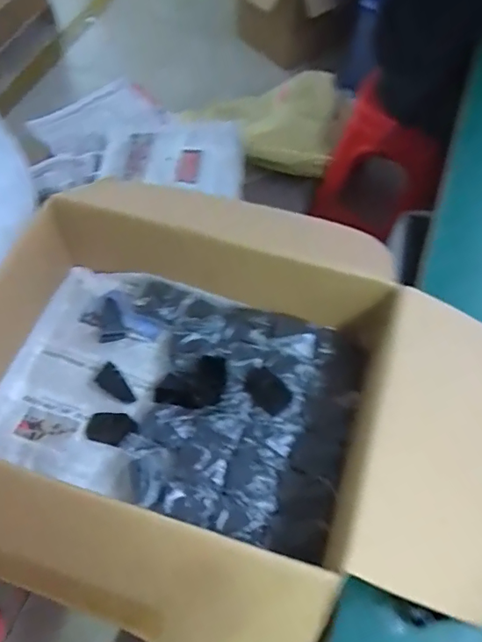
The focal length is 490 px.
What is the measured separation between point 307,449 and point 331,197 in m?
1.00

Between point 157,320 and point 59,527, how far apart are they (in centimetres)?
35.6

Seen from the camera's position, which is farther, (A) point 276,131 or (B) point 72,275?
(A) point 276,131

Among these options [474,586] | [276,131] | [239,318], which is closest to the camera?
[474,586]

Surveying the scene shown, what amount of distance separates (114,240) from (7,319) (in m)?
0.19

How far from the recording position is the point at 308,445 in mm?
652

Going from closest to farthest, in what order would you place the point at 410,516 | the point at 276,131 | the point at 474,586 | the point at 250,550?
the point at 250,550
the point at 474,586
the point at 410,516
the point at 276,131

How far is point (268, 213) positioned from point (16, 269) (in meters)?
0.38

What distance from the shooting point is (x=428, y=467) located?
23.38 inches

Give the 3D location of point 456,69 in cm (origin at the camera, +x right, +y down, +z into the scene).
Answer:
(53.4, -62.3, 128.3)

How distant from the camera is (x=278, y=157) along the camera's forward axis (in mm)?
1527

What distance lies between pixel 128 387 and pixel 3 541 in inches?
10.60

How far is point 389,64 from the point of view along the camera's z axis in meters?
1.29

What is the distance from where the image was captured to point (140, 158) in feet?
4.17

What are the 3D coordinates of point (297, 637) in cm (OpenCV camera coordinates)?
(5.7, 32.3, 48.7)

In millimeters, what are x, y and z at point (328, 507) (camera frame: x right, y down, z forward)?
(110, 234, 610)

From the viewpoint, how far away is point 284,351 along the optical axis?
722mm

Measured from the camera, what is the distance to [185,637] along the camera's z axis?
1.684 feet

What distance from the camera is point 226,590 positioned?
480 millimetres

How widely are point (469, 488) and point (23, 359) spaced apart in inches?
25.34

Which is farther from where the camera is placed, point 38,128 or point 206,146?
point 38,128

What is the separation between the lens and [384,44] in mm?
1279

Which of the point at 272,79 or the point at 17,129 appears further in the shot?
the point at 272,79
